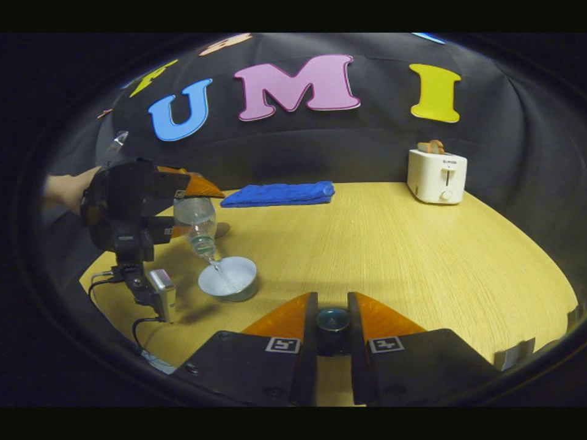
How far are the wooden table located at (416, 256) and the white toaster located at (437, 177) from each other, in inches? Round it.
approx. 11 inches

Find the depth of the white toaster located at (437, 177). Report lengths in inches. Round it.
approx. 16 inches

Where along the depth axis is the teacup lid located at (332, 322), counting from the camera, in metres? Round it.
approx. 0.10 metres

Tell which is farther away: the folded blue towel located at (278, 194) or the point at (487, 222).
the folded blue towel located at (278, 194)

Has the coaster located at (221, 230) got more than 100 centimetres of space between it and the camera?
no

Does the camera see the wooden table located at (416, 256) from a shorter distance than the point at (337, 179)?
yes

